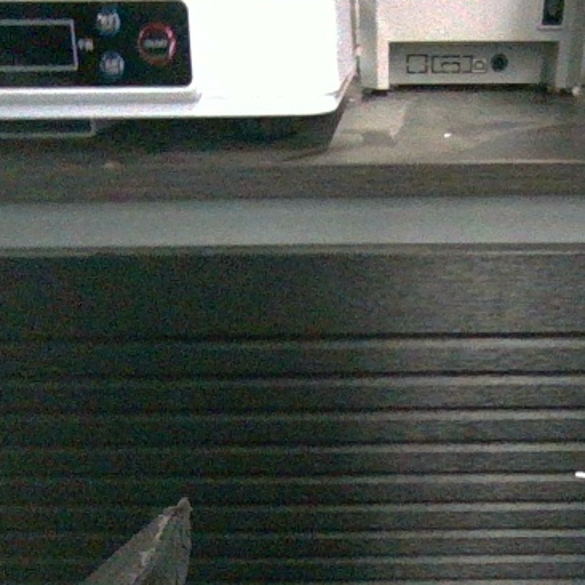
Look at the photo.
Compute the left/right, up/down and forward/back components of the move to the scale at column 262, row 53, in the hand frame. Use a full sentence. Measured from the fingertips in the gripper frame, the scale at column 262, row 53 lies 7 centimeters to the left, 5 centimeters up and 25 centimeters forward.
